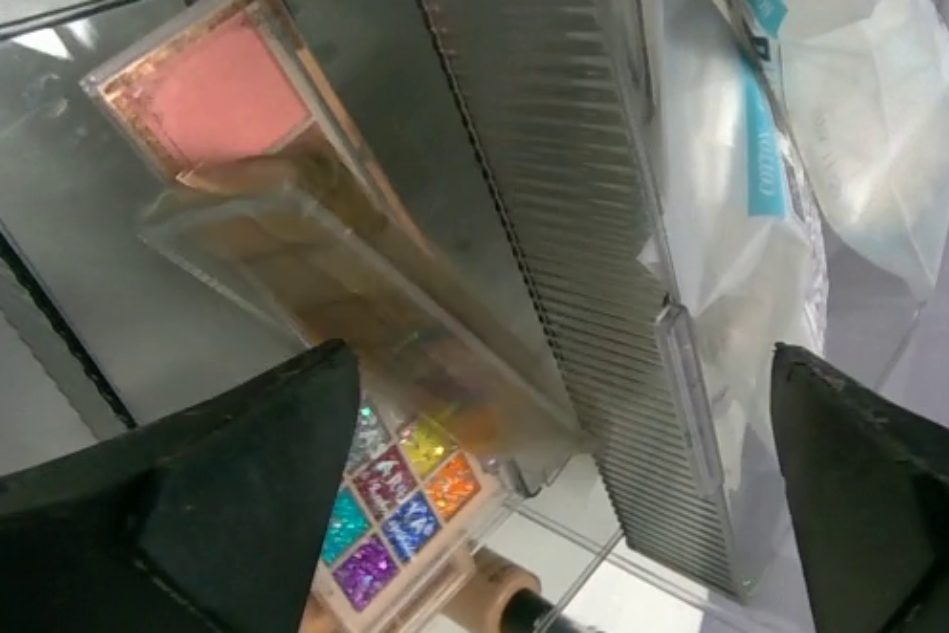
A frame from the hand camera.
Query: In the direction the gripper is pointing, how far off is the pink palette at pixel (217,96)? In cm, please.
Result: 6.1
Query: How far away along the pointing direction is the glitter palette at pixel (395,502) from the gripper fingertips? In cm, please.
Result: 1.3
Query: How far must I translate sideways so my jaws align with the glitter palette at pixel (395,502)? In cm, please.
Result: left 5.6
Query: Could you tell me how far to the left or right the pink palette at pixel (217,96) is from the fingers? In cm, please.
Result: left 8.2
